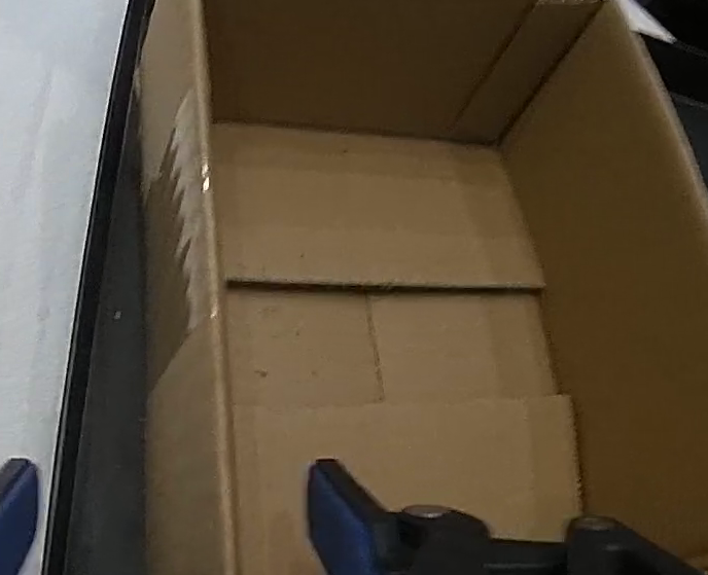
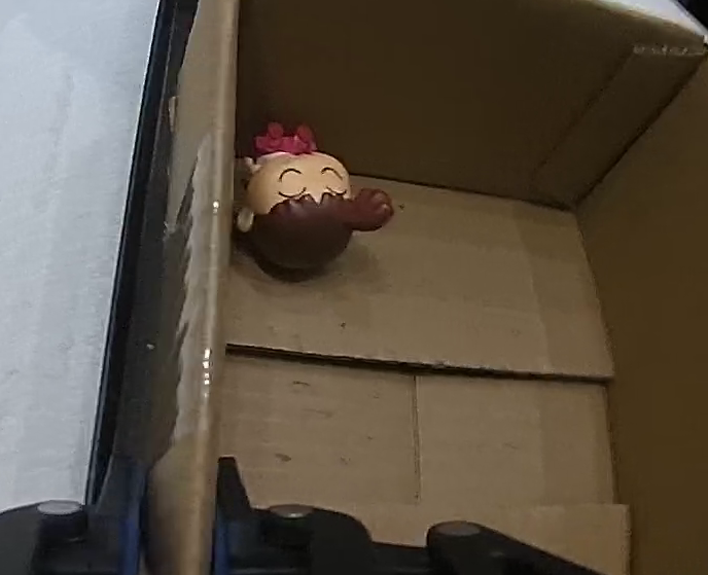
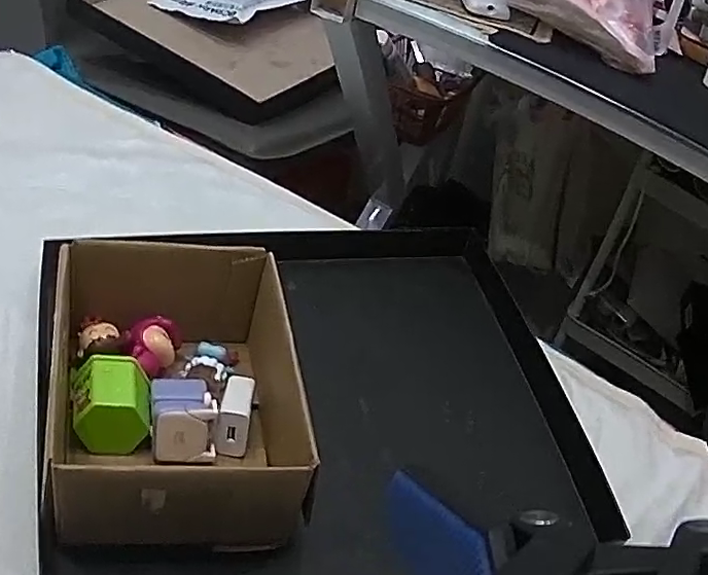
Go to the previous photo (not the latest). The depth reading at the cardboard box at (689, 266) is 21 centimetres.
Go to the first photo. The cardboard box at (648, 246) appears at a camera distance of 22 centimetres.
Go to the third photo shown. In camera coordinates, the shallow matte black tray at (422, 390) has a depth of 59 centimetres.
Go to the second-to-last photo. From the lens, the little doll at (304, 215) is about 20 centimetres away.
